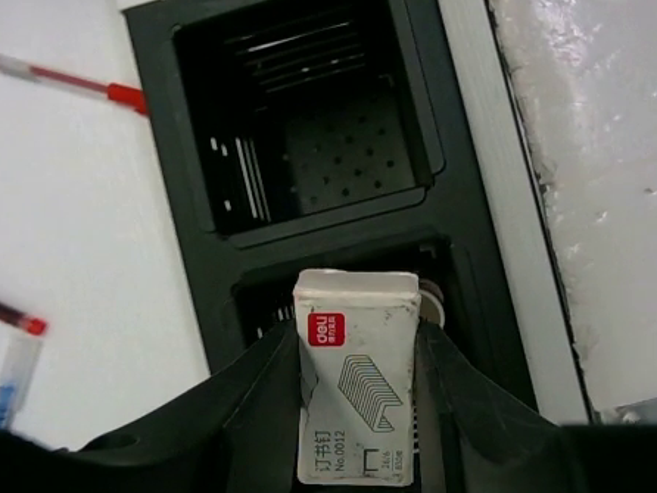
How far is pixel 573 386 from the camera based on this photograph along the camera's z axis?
12.01 inches

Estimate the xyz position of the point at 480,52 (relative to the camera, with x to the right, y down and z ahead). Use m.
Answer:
(0.085, -0.108, 0.317)

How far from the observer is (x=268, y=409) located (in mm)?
100

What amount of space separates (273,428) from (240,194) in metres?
0.158

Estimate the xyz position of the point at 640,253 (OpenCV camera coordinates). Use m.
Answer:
(0.169, 0.004, 0.299)

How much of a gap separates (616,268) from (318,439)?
0.751 ft

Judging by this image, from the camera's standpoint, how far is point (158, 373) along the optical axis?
0.339 metres

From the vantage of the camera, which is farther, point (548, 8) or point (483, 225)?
point (548, 8)

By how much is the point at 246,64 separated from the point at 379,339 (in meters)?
0.160

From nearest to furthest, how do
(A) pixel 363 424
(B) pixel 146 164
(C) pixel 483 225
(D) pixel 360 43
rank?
(A) pixel 363 424 → (C) pixel 483 225 → (D) pixel 360 43 → (B) pixel 146 164

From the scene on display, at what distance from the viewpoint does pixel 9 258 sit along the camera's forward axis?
1.158ft

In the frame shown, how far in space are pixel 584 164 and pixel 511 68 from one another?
0.216 feet

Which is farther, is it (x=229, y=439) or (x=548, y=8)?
(x=548, y=8)

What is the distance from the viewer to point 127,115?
34.5cm

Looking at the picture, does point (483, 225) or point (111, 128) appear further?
point (111, 128)

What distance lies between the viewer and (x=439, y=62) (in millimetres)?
195

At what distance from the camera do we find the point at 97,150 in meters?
0.347

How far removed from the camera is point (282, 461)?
0.364 ft

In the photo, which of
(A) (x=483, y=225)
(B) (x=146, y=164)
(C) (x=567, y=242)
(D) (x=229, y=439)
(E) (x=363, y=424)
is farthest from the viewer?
(B) (x=146, y=164)

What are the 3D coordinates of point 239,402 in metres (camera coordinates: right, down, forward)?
(-0.014, 0.025, 0.092)

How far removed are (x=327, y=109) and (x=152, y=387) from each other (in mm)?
186

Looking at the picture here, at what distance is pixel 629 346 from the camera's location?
29.8 cm

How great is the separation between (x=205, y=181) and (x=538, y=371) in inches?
8.24
